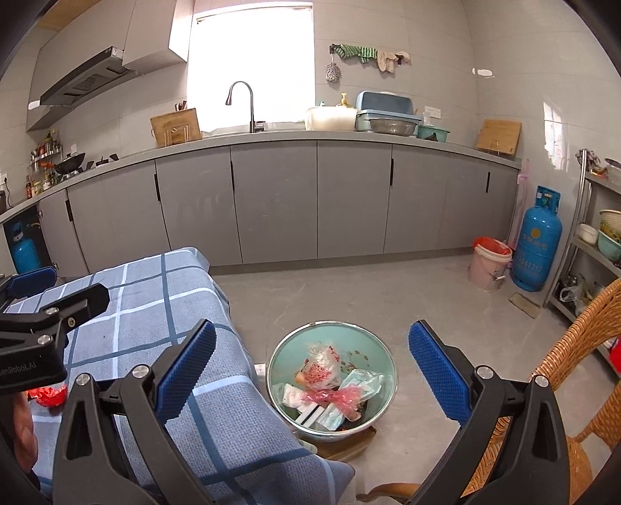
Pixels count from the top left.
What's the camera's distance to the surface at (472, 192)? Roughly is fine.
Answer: 131 centimetres
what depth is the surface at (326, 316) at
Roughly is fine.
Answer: 106 centimetres
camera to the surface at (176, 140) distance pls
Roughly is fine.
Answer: 131 centimetres
